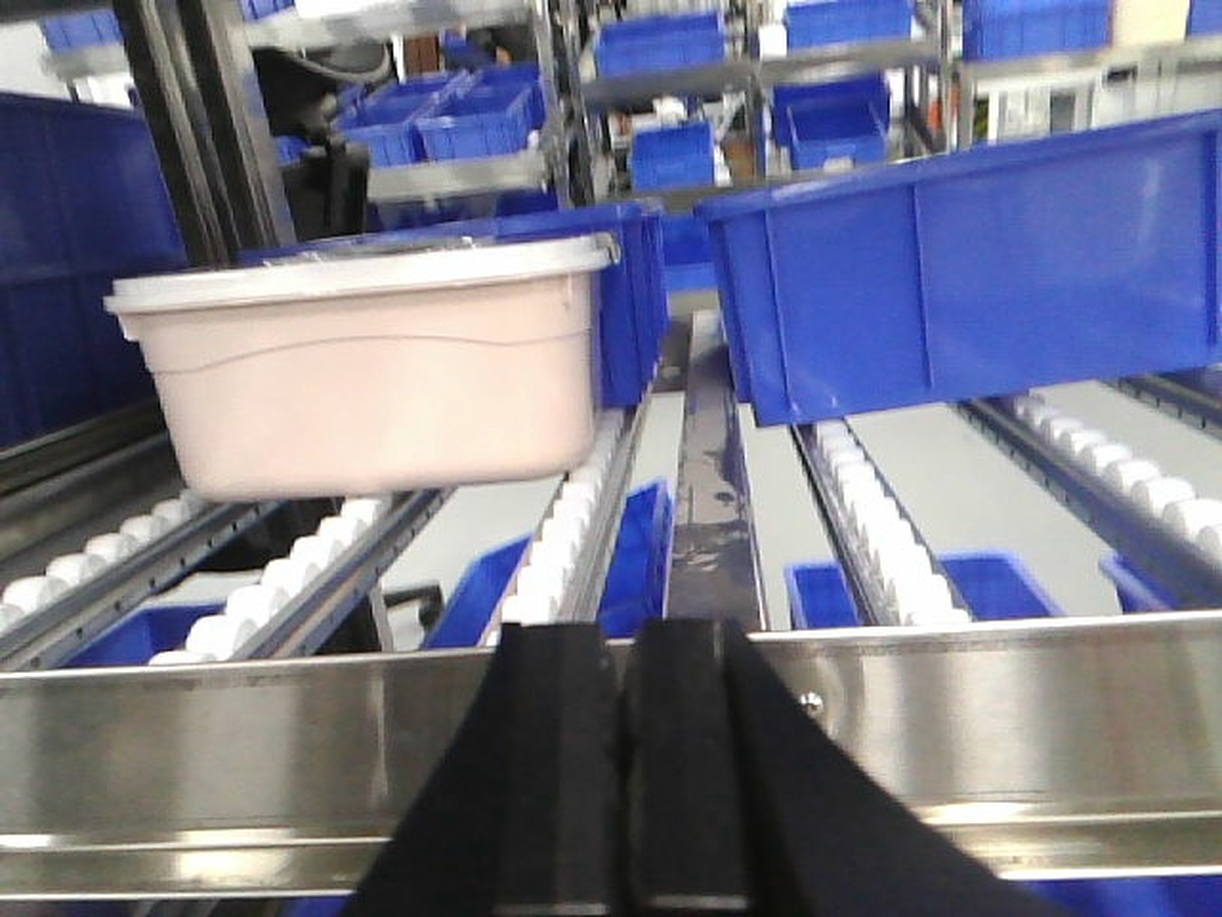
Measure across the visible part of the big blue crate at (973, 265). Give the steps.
Actual size: about 17.0 cm
Edge pixels: (958, 155), (992, 395)
Size in pixels = sqrt((992 - 958)^2 + (395 - 155)^2) = 242 px
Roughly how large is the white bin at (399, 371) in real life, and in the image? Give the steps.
Actual size: about 26.5 cm
Edge pixels: (159, 392), (591, 355)
Size in pixels = sqrt((591 - 159)^2 + (392 - 355)^2) = 434 px
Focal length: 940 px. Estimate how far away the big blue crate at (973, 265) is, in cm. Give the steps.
Distance = focal length * actual size / size in pixels = 940 * 17.0 / 242 = 66.0 cm
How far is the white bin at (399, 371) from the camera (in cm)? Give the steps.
Distance = focal length * actual size / size in pixels = 940 * 26.5 / 434 = 57.4 cm
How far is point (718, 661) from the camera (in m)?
0.10
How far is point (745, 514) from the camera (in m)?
0.45
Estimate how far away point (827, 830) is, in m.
0.07
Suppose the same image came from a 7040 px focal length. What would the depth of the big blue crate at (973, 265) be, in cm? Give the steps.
Distance = focal length * actual size / size in pixels = 7040 * 17.0 / 242 = 494.5 cm
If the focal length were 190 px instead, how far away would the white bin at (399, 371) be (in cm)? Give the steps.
Distance = focal length * actual size / size in pixels = 190 * 26.5 / 434 = 11.6 cm
